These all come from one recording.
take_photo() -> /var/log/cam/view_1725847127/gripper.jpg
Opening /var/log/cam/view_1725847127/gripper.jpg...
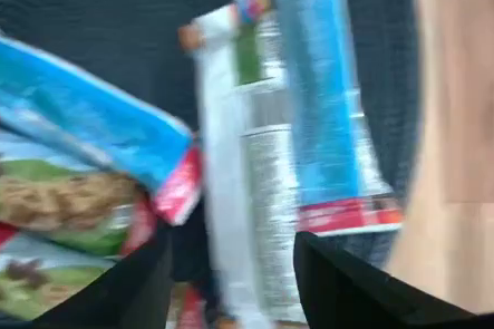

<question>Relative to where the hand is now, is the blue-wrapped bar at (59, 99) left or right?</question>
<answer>Going by the photo, left.</answer>
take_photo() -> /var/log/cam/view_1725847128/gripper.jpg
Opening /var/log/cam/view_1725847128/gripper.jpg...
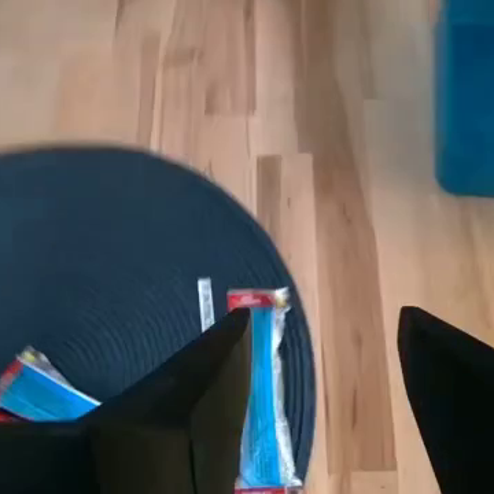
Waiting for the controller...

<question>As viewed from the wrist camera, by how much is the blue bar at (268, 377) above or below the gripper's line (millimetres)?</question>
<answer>About 115 mm down.</answer>
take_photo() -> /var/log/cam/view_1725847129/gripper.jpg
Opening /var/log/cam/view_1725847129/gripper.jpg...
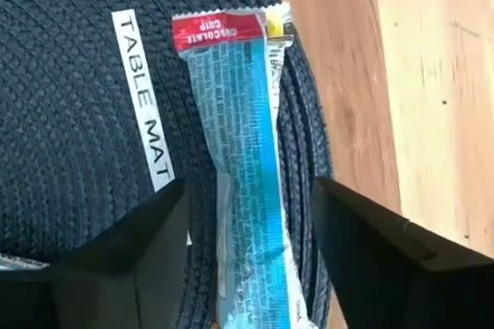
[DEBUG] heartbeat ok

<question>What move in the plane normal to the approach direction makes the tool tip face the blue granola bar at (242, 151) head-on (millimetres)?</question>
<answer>Correction is 2 mm left and 8 mm up.</answer>
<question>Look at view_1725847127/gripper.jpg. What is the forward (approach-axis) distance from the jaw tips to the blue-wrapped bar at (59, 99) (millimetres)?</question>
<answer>42 mm.</answer>
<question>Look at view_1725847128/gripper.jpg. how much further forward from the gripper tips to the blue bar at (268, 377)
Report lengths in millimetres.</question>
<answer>Looks like 132 mm.</answer>
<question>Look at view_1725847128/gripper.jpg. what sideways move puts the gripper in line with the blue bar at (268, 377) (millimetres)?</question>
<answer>Best guess: 20 mm left.</answer>
